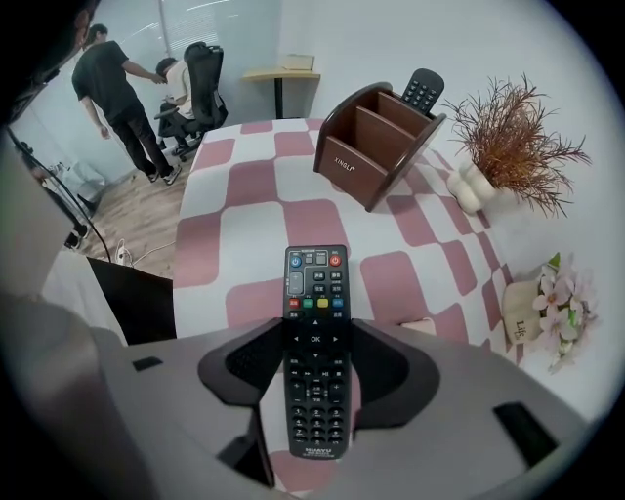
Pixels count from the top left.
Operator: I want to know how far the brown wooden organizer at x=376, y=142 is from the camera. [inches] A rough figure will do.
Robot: I'd estimate 6 in.
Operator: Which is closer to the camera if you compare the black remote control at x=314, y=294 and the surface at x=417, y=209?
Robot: the black remote control at x=314, y=294
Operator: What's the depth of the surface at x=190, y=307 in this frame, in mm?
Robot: That's 112 mm.
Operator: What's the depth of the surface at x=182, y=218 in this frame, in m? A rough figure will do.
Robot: Close to 0.14 m.
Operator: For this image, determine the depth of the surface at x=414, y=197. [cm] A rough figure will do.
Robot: Estimated at 21 cm.
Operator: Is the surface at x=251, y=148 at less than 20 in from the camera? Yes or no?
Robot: yes
